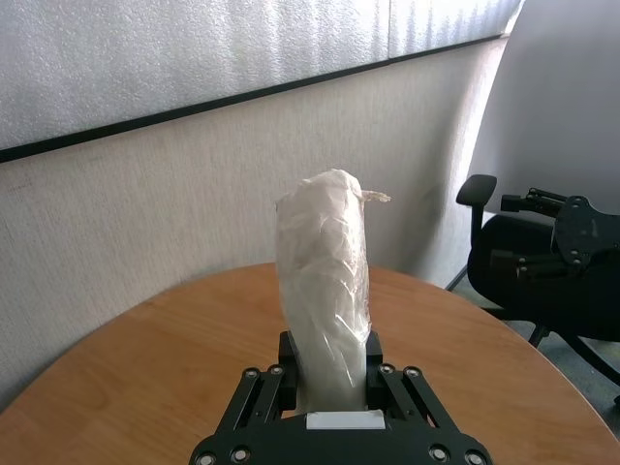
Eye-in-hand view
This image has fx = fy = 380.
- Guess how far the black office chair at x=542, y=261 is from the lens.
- 34.3 cm
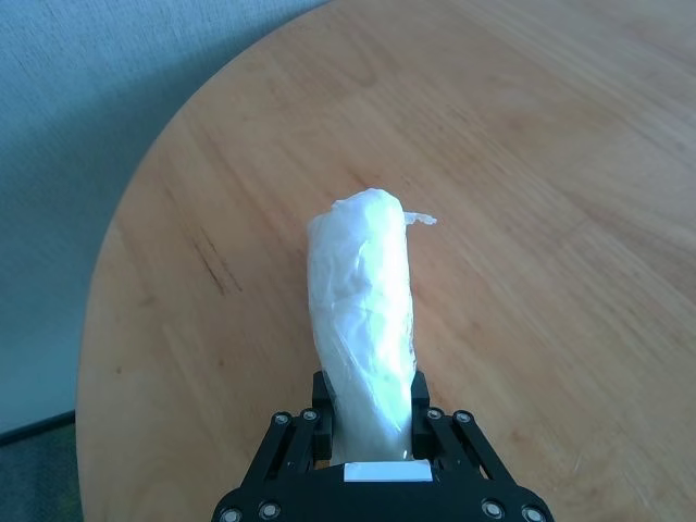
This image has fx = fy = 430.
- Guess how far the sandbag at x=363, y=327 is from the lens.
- 15.3 cm
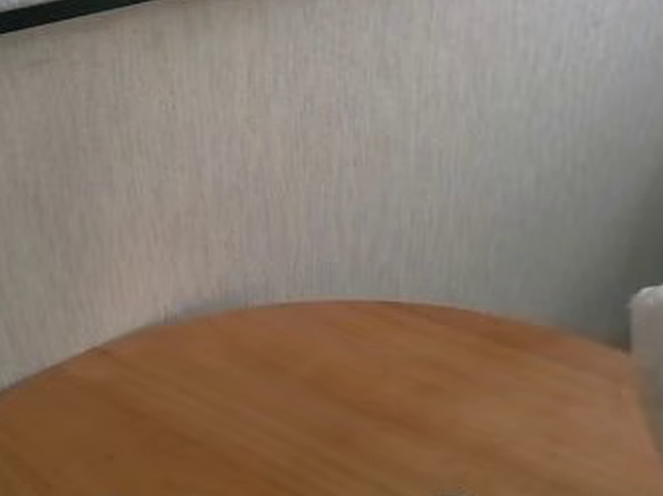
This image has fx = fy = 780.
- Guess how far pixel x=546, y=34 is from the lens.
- 78.8 cm
